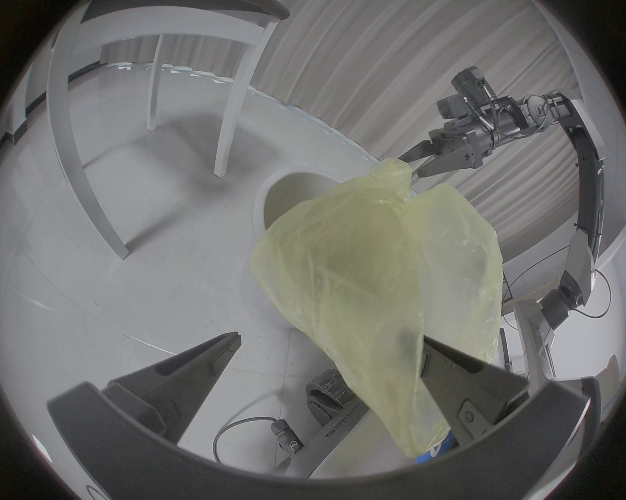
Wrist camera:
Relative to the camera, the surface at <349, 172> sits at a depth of 90.2 centimeters.
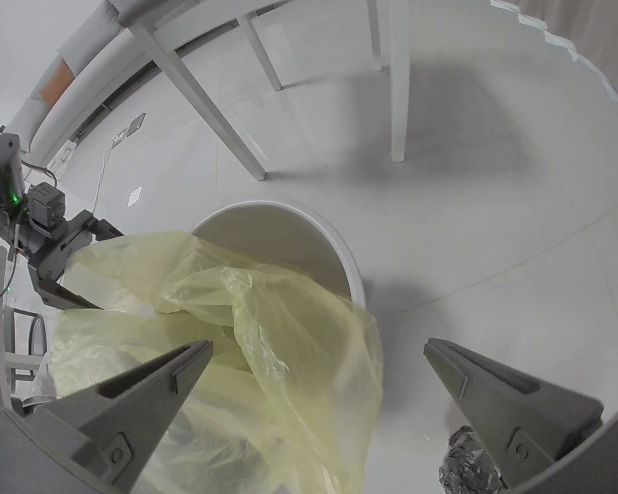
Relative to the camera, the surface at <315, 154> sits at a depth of 52.6 centimeters.
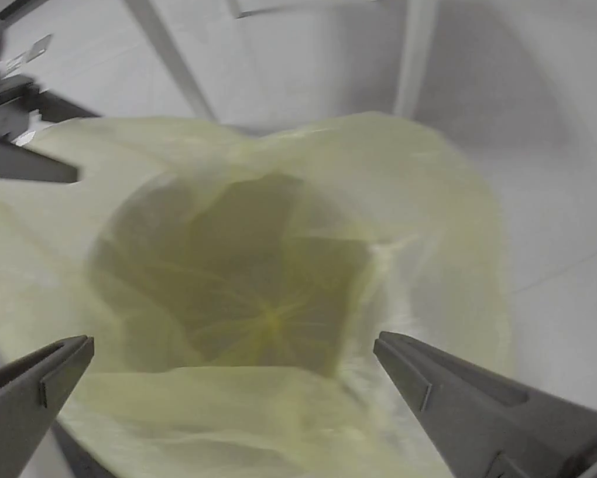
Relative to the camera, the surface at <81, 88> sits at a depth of 63.3 centimeters.
